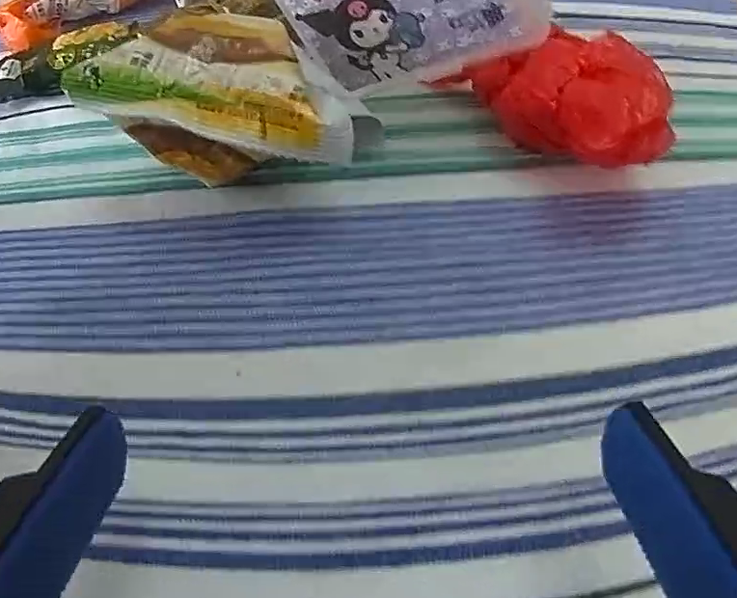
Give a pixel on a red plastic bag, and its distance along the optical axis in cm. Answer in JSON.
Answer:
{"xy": [583, 101], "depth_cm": 16.7}

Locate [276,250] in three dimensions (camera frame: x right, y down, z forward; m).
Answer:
(-0.028, -0.015, 0.181)

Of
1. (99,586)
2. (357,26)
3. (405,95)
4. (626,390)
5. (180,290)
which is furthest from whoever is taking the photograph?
(405,95)

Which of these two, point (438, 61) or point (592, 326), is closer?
point (592, 326)

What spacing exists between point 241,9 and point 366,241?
0.431 ft

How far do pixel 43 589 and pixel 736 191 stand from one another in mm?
243

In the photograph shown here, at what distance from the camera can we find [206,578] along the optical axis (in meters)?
0.123

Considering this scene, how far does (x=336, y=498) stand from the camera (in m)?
0.135

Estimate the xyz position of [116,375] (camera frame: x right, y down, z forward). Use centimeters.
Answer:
(-7.0, 2.2, 15.5)

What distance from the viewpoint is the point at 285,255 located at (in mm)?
180

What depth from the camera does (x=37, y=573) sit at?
7.1 cm

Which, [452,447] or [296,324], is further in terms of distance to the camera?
[296,324]

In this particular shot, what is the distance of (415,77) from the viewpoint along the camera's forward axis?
208mm

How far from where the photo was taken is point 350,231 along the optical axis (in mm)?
186

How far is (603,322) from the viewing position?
0.535 feet

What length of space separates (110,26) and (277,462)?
22.9cm

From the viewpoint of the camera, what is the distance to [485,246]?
0.594 ft

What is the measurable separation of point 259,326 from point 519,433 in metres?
0.076
